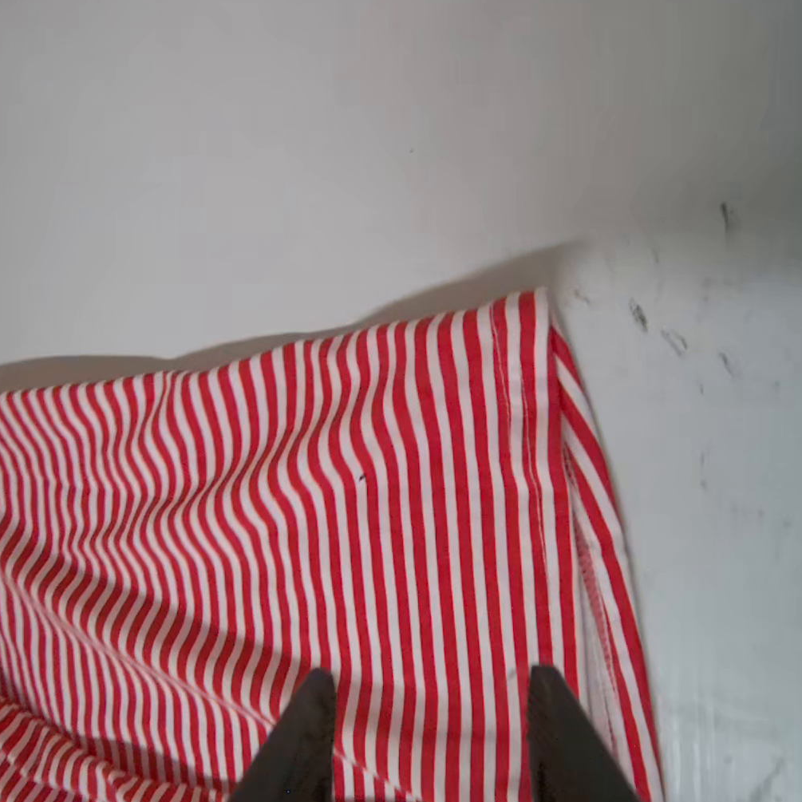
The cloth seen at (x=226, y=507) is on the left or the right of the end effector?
That's left.
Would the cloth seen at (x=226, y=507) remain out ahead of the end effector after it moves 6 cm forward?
Yes.
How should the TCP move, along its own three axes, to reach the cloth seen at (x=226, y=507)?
Go 8.5 cm left, 5.9 cm down and 12.5 cm forward.
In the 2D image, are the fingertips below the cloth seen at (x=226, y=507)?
Yes.
